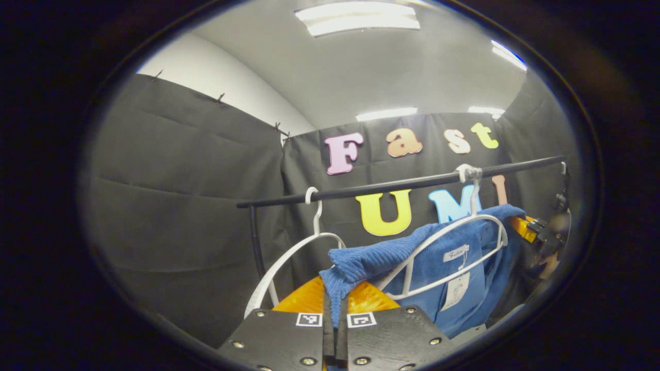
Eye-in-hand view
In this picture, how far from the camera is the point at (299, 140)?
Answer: I'd say 132.4 centimeters.
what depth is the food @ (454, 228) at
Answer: I can't find the food in this picture.
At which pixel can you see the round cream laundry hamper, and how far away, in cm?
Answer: There isn't a round cream laundry hamper in this view.
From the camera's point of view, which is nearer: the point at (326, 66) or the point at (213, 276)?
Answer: I'd say the point at (213, 276).
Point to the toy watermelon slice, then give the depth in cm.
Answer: I don't see a toy watermelon slice.
